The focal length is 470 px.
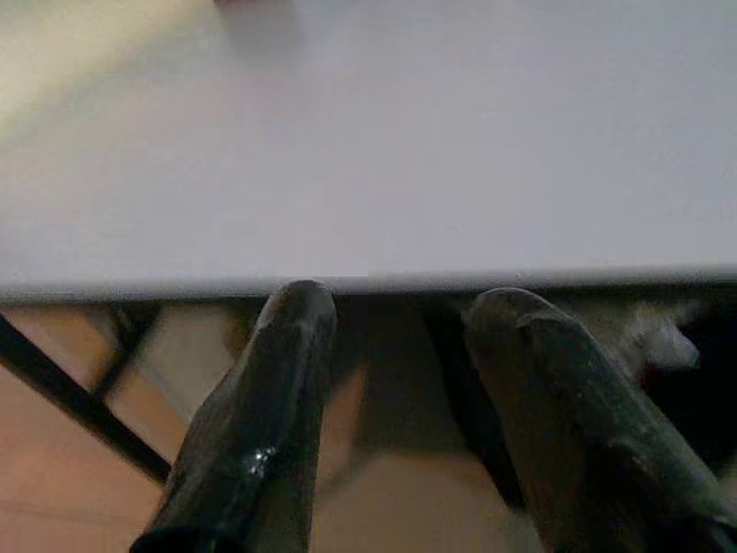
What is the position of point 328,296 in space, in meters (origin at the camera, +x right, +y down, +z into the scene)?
(-0.009, 0.005, 0.096)

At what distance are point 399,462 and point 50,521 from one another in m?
0.658

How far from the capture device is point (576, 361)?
67 mm

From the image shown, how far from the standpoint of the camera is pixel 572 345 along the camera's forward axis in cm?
7.0

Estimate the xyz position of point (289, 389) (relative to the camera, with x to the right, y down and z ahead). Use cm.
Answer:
(-1.1, 1.6, 6.4)

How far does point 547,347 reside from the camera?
0.070 metres

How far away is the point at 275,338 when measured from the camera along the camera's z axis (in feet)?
0.238

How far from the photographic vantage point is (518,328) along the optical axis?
7.7 cm

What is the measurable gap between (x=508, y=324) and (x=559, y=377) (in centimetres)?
1.7

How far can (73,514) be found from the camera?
0.857 metres

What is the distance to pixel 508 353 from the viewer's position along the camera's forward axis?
0.081 m

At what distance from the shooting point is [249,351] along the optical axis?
71mm

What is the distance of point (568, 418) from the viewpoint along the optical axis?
6.2cm

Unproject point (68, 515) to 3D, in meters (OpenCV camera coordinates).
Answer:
(-0.562, 0.448, 0.857)
